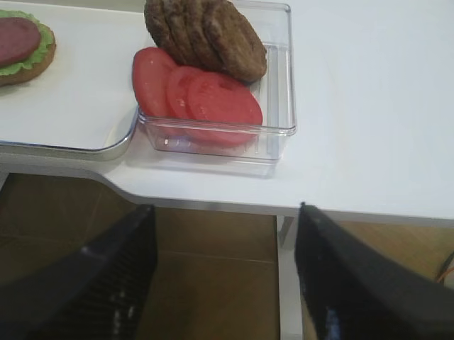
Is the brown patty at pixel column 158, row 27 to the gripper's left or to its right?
Left

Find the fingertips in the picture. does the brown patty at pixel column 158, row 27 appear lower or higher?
Higher

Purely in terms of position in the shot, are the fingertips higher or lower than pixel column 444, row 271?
Higher

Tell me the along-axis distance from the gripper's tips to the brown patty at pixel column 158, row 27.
242 mm

